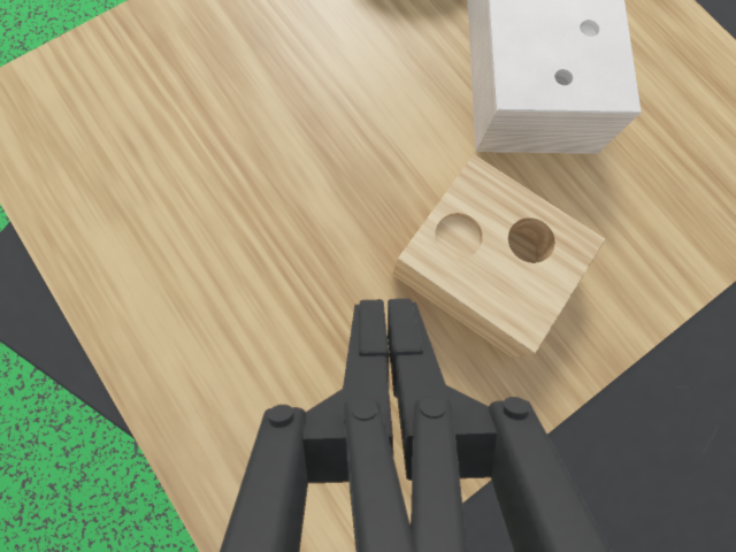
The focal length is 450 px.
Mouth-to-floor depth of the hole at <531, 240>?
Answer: 2.3 centimeters.
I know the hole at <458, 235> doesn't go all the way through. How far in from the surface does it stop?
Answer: 0.4 centimeters.
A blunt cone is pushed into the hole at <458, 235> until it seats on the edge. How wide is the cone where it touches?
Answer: 2.3 centimeters.
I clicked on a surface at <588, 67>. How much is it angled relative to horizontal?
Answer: 0 degrees.
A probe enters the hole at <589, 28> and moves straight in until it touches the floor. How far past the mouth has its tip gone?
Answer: 0.4 centimeters.
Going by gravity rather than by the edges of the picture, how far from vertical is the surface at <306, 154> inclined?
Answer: 90 degrees.
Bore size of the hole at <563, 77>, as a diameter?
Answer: 0.9 centimeters.
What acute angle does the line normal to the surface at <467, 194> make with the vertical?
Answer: 0 degrees.
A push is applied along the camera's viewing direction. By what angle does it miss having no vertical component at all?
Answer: 77 degrees.
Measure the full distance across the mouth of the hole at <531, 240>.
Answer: 2.3 centimeters.
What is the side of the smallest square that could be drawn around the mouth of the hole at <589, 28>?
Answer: 1.0 centimeters.
